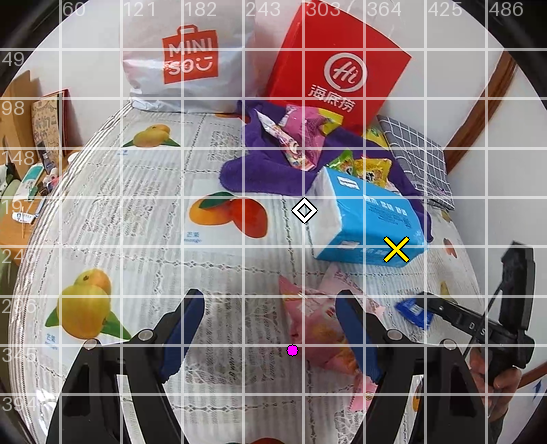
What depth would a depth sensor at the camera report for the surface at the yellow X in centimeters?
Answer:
21.3
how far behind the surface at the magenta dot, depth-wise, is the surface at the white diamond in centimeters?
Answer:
9.8
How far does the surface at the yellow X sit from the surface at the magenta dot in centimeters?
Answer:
16.1
